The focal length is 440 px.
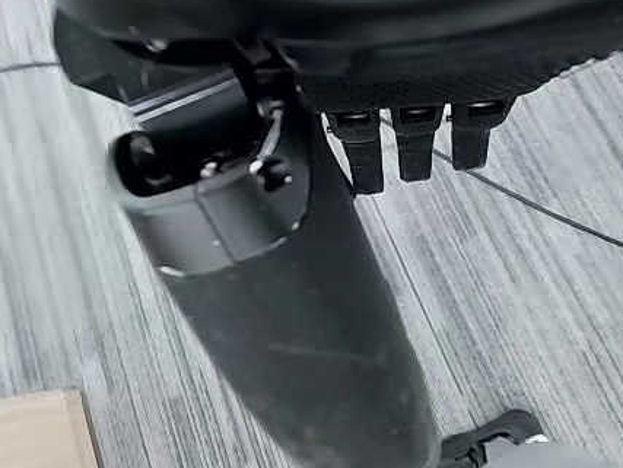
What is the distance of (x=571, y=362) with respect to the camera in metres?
0.537

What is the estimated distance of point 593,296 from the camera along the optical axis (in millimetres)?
545

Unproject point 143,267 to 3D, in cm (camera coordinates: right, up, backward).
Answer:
(-25.0, -5.0, -70.1)

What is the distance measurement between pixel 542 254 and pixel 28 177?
81.0 cm

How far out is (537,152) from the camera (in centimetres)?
59.7

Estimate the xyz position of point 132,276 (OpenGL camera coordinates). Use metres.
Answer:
(-0.267, -0.063, -0.702)

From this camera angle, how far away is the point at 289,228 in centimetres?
7.7

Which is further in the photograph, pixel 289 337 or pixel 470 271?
pixel 470 271

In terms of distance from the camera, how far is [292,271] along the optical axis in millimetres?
80

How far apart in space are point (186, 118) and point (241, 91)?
1.1 centimetres

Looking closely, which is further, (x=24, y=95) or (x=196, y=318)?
(x=24, y=95)

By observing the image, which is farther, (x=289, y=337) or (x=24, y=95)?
(x=24, y=95)

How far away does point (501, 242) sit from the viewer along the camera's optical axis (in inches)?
23.03

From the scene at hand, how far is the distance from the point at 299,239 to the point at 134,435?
673mm

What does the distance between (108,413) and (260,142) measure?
699 millimetres

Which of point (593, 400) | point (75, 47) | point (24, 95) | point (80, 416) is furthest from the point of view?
point (24, 95)

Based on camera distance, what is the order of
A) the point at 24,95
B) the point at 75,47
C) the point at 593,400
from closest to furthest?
1. the point at 75,47
2. the point at 593,400
3. the point at 24,95

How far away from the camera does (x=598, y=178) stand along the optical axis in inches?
22.45

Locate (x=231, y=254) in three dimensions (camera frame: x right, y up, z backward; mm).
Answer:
(-13, -3, -76)

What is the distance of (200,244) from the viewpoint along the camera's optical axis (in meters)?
0.075

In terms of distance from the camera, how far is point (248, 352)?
0.088 meters

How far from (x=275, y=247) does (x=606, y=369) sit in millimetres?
613

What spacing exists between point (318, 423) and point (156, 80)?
3.06 inches
